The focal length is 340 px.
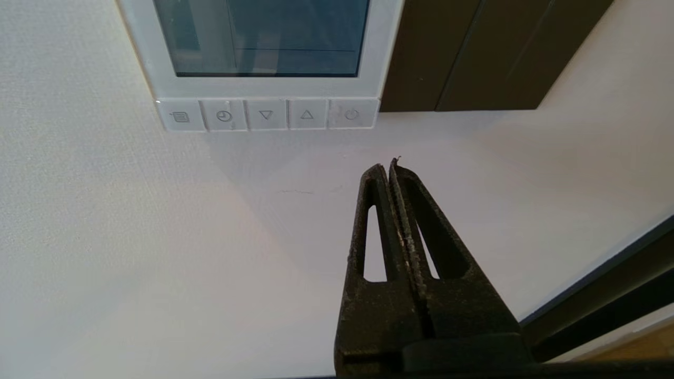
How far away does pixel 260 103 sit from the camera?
0.123m

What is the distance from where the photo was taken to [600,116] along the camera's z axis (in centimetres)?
18.2

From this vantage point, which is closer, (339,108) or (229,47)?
(229,47)

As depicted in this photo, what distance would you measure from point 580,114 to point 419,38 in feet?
0.381

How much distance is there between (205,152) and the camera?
0.506ft

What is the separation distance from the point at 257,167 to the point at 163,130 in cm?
4.4

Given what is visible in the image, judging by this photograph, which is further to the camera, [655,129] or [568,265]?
[568,265]

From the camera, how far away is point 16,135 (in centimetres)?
13.1

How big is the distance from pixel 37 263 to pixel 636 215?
433 millimetres

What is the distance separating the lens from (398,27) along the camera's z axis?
11.6cm

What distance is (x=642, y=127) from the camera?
0.642 feet

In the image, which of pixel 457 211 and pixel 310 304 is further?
pixel 310 304

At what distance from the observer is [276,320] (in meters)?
0.297

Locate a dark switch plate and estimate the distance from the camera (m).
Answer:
(474,52), 0.129 m

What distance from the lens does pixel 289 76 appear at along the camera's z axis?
0.384ft

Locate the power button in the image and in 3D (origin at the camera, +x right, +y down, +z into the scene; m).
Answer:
(352, 115), at (0.005, -0.030, 0.133)

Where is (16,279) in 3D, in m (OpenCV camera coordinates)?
(-0.184, 0.050, 0.191)

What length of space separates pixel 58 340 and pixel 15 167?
0.183m

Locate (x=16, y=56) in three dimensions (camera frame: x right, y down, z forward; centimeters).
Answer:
(-10.7, -4.5, 11.1)
